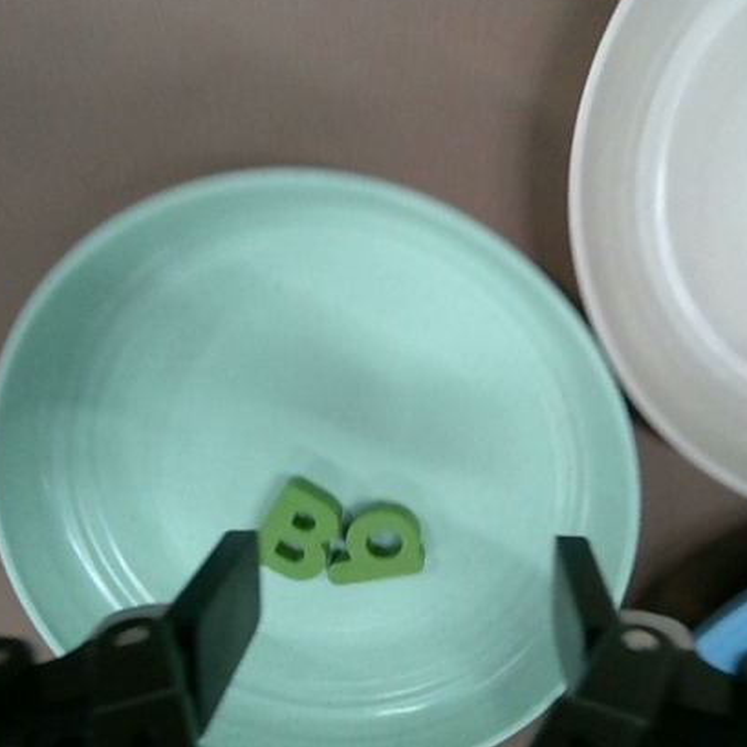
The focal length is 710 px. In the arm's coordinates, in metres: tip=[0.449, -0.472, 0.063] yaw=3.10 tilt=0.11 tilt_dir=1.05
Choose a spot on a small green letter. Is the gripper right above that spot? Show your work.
Small green letter: at (385, 548)
Spot straight below the gripper: (428, 476)
Error right in the picture ~ -0.014 m
Error up in the picture ~ -0.024 m
Picture right, in the arm's axes = (cos(yaw), sin(yaw)) = (cos(3.10), sin(3.10)) = (-0.999, 0.042)
Picture up, in the arm's axes = (-sin(yaw), cos(yaw)) = (-0.042, -0.999)
Move = error right * picture right + error up * picture up = -0.014 * (-0.999, 0.042) + (-0.024) * (-0.042, -0.999) = (0.015, 0.023) m
New position = tip + move = (0.449, -0.472) + (0.015, 0.023) = (0.464, -0.449) m
Distance to move = sqrt(0.015**2 + 0.023**2) = 0.027 m
Lined up (within 0.02 m)? 0.027 >= 0.02, so no
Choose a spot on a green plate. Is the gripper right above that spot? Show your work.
Green plate: at (268, 326)
Spot straight below the gripper: (428, 476)
Error right in the picture ~ -0.049 m
Error up in the picture ~ 0.049 m
Picture right, in the arm's axes = (cos(yaw), sin(yaw)) = (cos(3.10), sin(3.10)) = (-0.999, 0.042)
Picture up, in the arm's axes = (-sin(yaw), cos(yaw)) = (-0.042, -0.999)
Move = error right * picture right + error up * picture up = -0.049 * (-0.999, 0.042) + 0.049 * (-0.042, -0.999) = (0.047, -0.051) m
New position = tip + move = (0.449, -0.472) + (0.047, -0.051) = (0.496, -0.523) m
Distance to move = sqrt(0.047**2 + (-0.051)**2) = 0.069 m
Lined up (within 0.02 m)? 0.069 >= 0.02, so no
